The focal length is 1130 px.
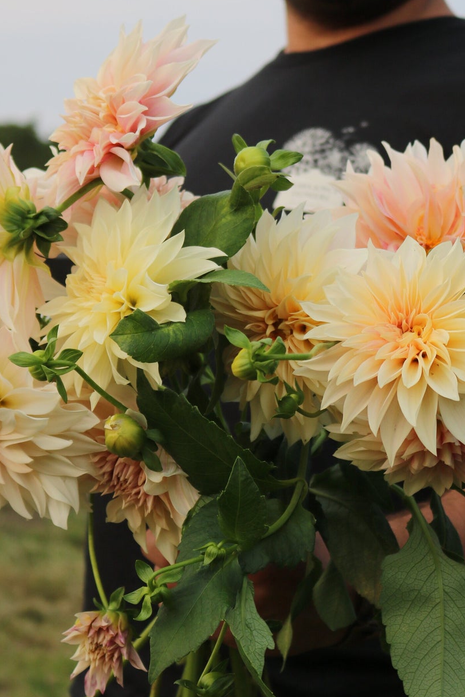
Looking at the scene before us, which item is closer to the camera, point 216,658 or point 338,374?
point 338,374

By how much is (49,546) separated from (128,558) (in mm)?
4137

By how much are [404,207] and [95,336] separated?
0.90ft

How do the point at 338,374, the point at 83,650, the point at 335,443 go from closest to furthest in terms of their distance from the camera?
the point at 338,374 → the point at 83,650 → the point at 335,443

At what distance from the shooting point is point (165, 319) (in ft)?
2.81

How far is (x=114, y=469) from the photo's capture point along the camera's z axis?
0.97m

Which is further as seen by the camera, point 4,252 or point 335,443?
point 335,443

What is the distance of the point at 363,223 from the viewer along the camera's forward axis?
0.96m

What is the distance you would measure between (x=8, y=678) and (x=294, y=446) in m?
3.50

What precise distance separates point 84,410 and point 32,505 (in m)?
0.11

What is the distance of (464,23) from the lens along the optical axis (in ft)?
6.26

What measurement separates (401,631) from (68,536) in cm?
527

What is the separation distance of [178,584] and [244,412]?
6.8 inches

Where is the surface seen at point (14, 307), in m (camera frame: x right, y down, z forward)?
(-0.18, -0.03, 0.91)

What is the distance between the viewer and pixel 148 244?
0.86 metres

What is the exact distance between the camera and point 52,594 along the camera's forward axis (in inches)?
201

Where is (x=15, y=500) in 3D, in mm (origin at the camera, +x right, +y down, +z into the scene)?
(-177, 123, 932)

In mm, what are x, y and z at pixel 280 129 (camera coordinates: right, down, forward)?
(80, -366, 1865)

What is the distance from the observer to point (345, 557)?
40.0 inches

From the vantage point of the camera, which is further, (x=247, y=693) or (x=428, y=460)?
(x=247, y=693)

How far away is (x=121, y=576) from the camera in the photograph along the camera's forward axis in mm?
1719

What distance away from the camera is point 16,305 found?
2.99ft

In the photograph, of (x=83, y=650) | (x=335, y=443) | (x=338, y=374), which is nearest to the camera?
(x=338, y=374)
